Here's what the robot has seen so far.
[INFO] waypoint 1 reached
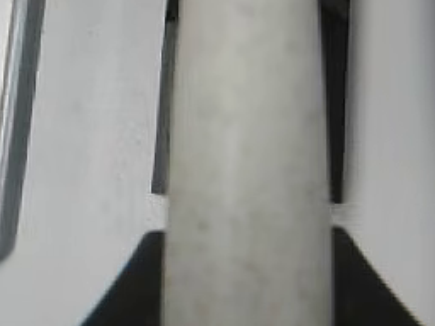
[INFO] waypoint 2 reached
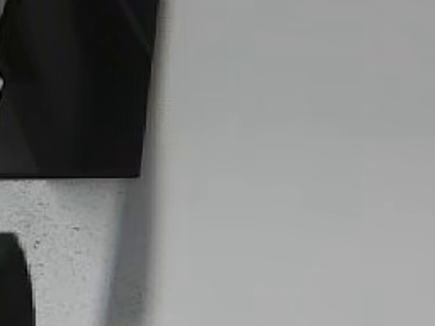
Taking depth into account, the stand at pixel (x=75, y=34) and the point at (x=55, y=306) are 12.7 centimeters apart.
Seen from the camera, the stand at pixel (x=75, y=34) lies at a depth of 40.1 centimeters.
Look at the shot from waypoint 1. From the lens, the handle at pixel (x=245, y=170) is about 8.6 centimeters away.
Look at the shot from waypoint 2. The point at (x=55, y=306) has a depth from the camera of 37.7 centimeters.
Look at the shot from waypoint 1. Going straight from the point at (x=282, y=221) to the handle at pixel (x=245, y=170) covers 0.7 centimeters.
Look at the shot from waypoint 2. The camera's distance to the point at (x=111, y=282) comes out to 38.1 centimeters.
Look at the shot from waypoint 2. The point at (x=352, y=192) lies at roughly 40.0 centimeters from the camera.
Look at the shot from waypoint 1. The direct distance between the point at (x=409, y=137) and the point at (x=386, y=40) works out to 4.1 centimeters.
